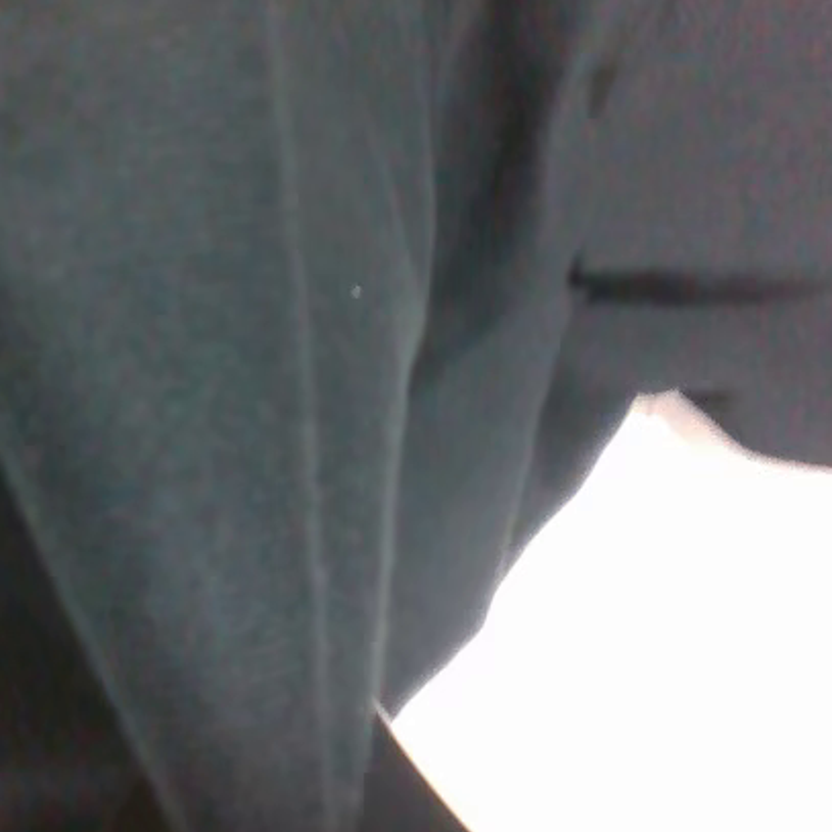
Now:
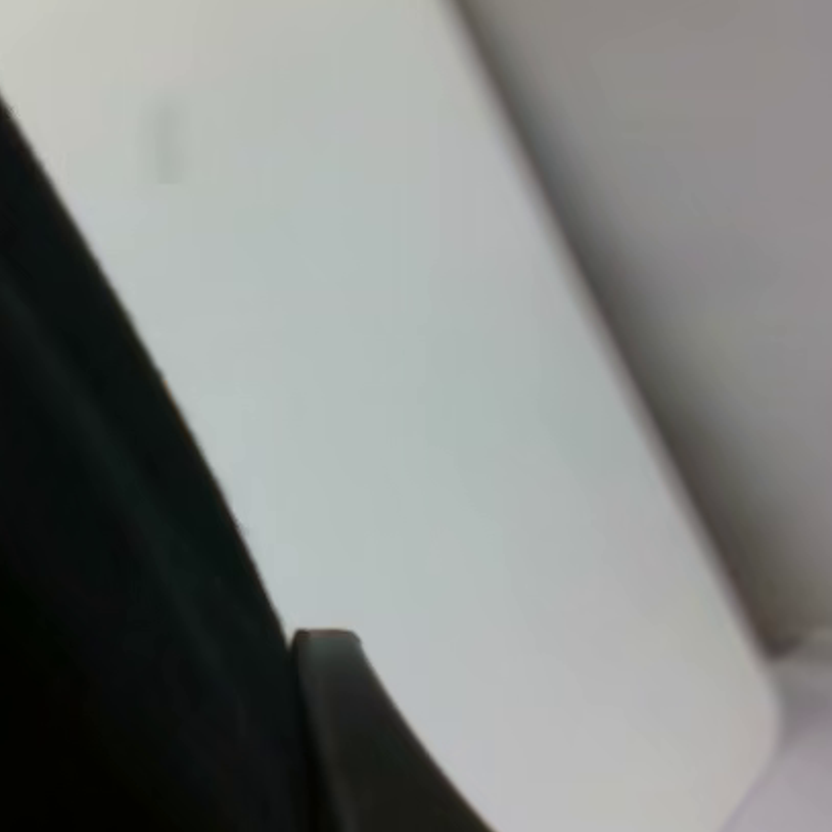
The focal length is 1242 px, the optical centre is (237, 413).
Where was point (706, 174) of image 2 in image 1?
out of view
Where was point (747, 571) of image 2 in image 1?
out of view
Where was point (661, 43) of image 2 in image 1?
out of view
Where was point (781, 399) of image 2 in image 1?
out of view
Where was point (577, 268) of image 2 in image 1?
out of view
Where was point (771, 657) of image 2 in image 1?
out of view
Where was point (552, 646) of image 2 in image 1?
out of view
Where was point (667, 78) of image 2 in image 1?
out of view
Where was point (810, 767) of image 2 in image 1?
out of view
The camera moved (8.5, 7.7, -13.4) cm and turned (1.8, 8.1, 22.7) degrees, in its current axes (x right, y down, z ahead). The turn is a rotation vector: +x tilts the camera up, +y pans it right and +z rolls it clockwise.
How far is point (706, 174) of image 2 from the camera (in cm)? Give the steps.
Same point in image 1: out of view, so can't triangulate
Estimated depth ≈ 56.9 cm
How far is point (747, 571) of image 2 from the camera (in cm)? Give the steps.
Same point in image 1: out of view, so can't triangulate
Estimated depth ≈ 67.8 cm
